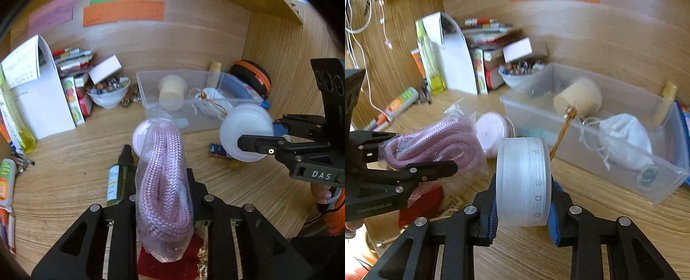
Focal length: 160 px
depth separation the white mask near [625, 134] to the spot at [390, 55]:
0.12 meters
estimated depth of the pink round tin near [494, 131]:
0.21 meters
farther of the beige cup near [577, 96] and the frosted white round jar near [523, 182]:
the beige cup
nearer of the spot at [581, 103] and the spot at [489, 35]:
the spot at [581, 103]
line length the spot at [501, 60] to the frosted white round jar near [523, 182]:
0.32 meters
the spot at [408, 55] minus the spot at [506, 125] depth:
0.16 meters
